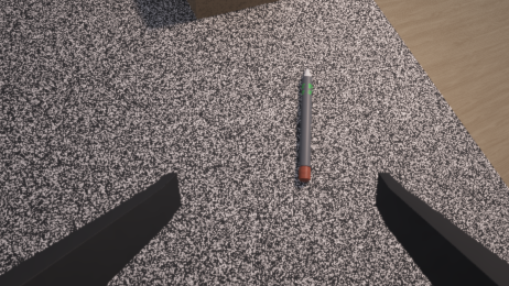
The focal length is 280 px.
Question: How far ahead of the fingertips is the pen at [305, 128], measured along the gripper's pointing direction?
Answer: 13.8 centimetres in the pointing direction.

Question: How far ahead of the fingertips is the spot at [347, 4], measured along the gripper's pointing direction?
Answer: 27.5 centimetres in the pointing direction.

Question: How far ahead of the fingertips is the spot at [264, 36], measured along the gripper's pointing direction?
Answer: 21.0 centimetres in the pointing direction.

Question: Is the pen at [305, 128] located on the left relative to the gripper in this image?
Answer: No.

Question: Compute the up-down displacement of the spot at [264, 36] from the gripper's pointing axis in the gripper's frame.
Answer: Move 8.2 centimetres up.

